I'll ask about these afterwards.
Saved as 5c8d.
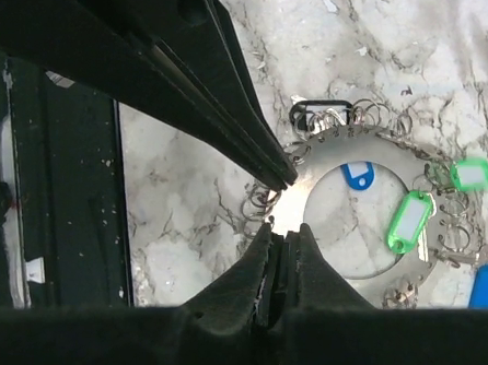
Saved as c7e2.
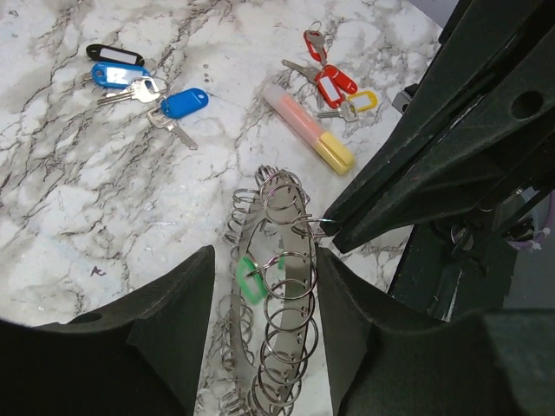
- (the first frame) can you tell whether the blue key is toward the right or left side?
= right
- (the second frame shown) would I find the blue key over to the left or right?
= left
